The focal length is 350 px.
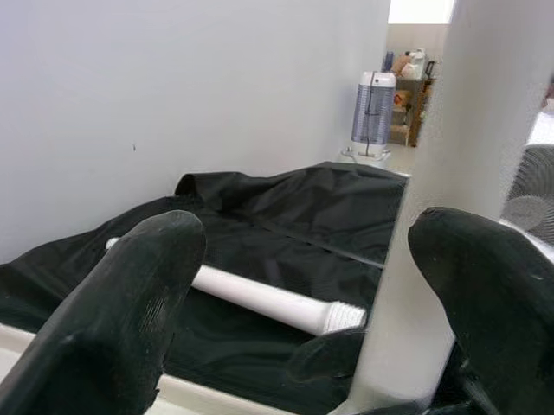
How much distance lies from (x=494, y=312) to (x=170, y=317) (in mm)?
64

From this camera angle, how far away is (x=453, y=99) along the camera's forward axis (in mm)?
102

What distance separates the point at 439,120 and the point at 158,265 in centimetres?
9.0

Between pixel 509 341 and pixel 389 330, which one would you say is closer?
pixel 509 341

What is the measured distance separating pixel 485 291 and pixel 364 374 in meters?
0.093

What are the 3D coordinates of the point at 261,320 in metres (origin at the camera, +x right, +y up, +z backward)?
(-0.020, -0.141, -0.430)

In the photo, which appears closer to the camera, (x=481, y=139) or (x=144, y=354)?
(x=144, y=354)

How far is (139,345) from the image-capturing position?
60mm

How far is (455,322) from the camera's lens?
0.262 feet

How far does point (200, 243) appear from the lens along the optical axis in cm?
9.2

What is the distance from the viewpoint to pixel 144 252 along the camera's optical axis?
6.9cm

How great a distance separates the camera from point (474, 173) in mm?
102

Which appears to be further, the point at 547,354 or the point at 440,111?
the point at 440,111

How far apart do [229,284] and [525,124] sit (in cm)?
38.6

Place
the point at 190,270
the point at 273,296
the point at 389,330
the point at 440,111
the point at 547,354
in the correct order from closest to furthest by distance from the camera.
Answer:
the point at 547,354 < the point at 190,270 < the point at 440,111 < the point at 389,330 < the point at 273,296

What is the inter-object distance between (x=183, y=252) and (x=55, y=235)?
2.006 ft

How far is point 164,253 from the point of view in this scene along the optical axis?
0.072 m

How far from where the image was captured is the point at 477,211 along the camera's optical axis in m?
0.104

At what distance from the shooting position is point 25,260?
489mm

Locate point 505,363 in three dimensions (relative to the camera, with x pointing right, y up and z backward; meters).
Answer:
(0.043, -0.030, -0.064)

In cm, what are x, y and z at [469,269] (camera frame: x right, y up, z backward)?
(4.1, -1.4, -7.4)

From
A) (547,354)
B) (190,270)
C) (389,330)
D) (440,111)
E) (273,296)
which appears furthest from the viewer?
(273,296)

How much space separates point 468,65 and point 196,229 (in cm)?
8.9
